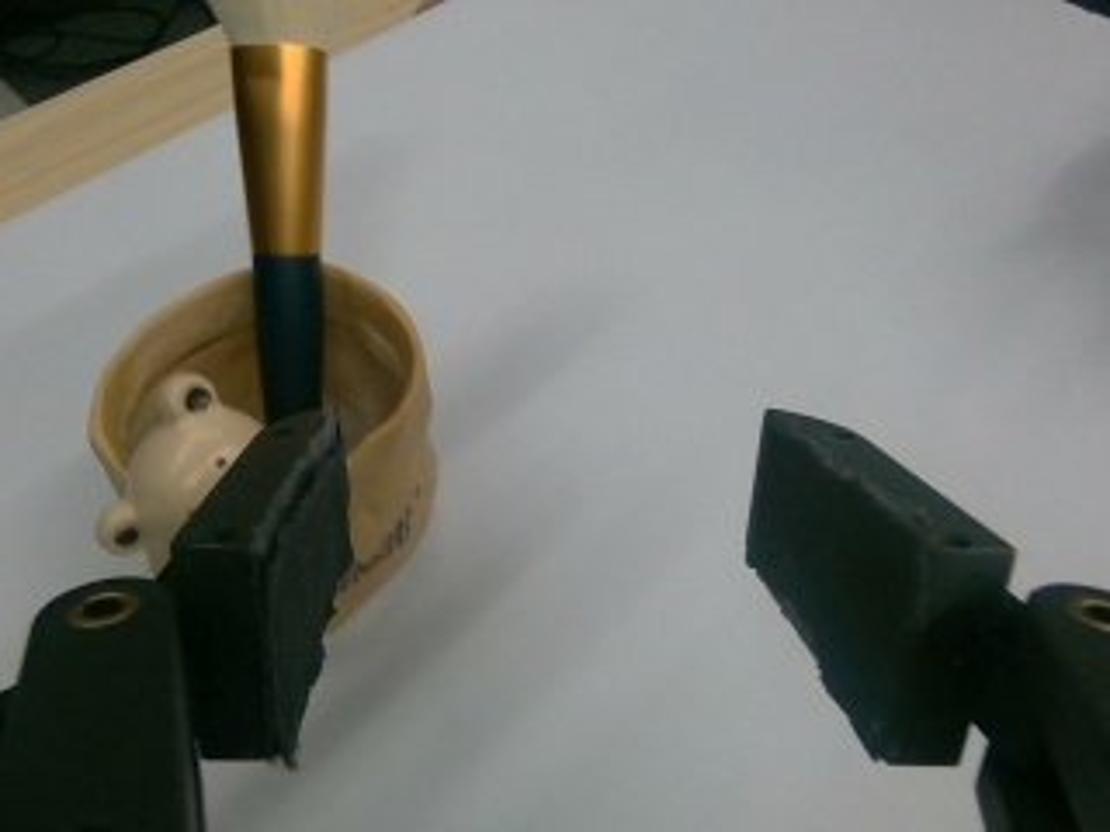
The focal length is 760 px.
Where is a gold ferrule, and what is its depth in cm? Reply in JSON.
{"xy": [279, 71], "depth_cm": 17.4}
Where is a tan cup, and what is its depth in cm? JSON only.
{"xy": [195, 338], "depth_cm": 19.8}
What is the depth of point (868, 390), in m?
0.284
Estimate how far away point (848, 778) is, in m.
0.209
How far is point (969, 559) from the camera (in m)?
0.070
